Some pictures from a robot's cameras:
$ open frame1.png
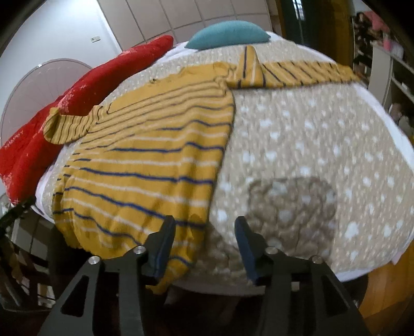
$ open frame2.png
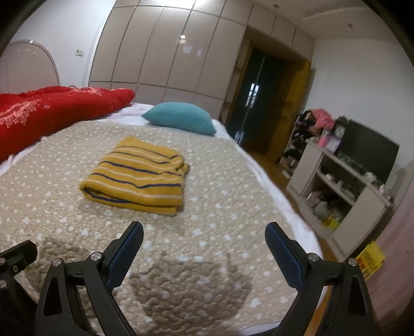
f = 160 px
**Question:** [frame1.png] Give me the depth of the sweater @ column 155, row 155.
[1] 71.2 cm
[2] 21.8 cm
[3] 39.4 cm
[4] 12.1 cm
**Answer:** [2] 21.8 cm

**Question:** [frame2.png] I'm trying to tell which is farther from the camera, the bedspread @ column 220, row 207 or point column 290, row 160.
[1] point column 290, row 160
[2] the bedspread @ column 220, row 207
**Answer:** [1] point column 290, row 160

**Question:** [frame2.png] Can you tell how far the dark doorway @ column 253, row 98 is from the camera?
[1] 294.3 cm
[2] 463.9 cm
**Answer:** [1] 294.3 cm

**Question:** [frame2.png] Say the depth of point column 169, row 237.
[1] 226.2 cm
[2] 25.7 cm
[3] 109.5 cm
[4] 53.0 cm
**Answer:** [2] 25.7 cm

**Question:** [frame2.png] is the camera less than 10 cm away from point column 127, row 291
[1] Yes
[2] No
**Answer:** [2] No

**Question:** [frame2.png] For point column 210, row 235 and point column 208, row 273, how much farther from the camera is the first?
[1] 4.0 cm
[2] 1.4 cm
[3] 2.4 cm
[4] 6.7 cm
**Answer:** [4] 6.7 cm

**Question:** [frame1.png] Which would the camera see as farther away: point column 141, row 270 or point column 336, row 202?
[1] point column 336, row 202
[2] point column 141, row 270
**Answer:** [1] point column 336, row 202

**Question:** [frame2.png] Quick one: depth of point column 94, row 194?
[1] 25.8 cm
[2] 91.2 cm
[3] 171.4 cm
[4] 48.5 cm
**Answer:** [1] 25.8 cm

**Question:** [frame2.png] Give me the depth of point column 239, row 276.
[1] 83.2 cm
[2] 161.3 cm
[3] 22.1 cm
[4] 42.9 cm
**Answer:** [3] 22.1 cm

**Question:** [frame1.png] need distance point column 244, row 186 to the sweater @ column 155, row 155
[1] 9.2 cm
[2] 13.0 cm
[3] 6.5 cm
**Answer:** [2] 13.0 cm

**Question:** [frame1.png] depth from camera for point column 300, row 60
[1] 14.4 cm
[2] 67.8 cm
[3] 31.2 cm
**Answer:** [3] 31.2 cm

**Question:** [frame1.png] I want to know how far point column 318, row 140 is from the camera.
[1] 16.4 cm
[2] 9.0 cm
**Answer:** [1] 16.4 cm

